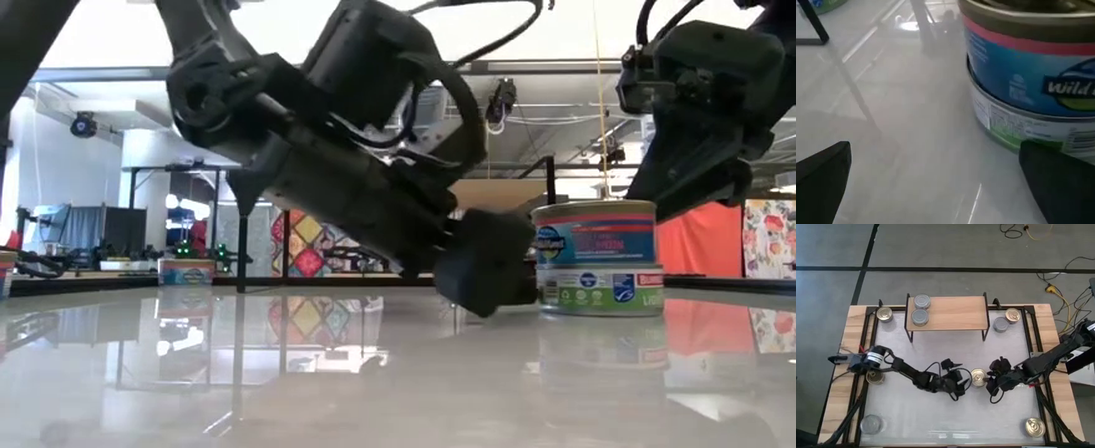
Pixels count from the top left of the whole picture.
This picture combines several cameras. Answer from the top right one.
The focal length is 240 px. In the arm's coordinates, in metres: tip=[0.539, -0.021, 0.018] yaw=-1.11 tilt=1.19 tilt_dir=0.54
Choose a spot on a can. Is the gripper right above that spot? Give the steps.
Can: pixel (1055, 70)
Spot straight below the gripper: (943, 173)
Gap right in the picture ≈ 0.043 m
Gap up in the picture ≈ -0.006 m (as if seen from straight overhead; perspective puts the point's pixel above the landing spot)
Picture right, in the arm's axes = (cos(yaw), sin(yaw)) = (cos(-1.11), sin(-1.11)) = (0.445, -0.896)
Picture up, in the arm's axes = (-sin(yaw), cos(yaw)) = (0.896, 0.445)
Move = gap right × picture right + gap up × picture up = 0.043 × (0.445, -0.896) + (-0.006) × (0.896, 0.445) = (0.014, -0.041) m
Goal = tip + move = (0.539, -0.021) + (0.014, -0.041) = (0.553, -0.062) m
Length of the move = √(0.014² + (-0.041)²) = 0.043 m
Lined up (within 0.02 m)? 0.043 ≥ 0.02, so no
